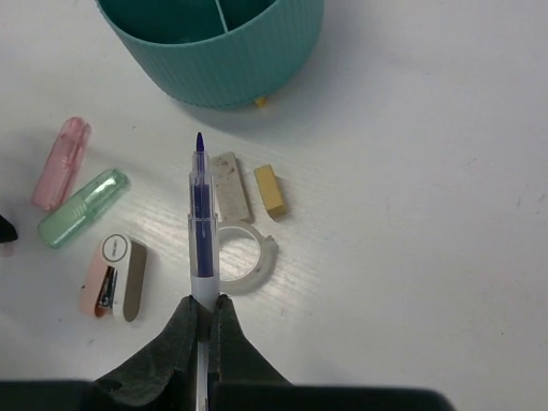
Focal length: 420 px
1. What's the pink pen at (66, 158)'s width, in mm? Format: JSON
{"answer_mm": 27}
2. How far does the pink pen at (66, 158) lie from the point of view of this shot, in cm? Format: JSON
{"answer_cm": 35.3}
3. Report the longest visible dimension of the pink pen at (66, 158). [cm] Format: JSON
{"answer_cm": 8.4}
